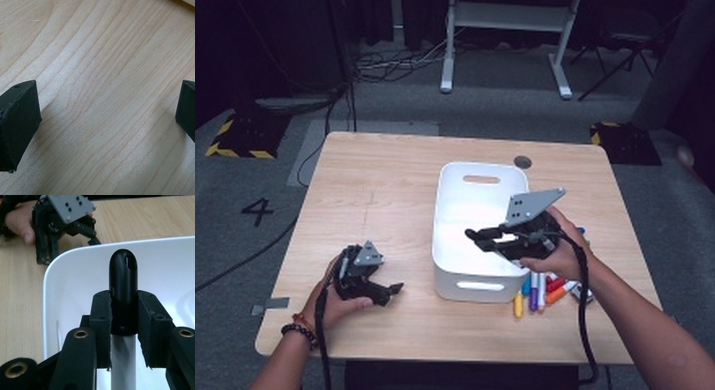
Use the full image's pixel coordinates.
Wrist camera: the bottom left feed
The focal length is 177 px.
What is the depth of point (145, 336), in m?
0.081
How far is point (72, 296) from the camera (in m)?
0.211
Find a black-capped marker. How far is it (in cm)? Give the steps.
Pixel: (123, 282)
Opposite edges: (123, 249), (123, 335)
Apparent span = 335 - 249 = 86 px
Physical span ~ 4.8 cm
Distance from the camera = focal length * physical span / apparent span = 177 * 4.8 / 86 = 9.9 cm
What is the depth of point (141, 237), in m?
0.397
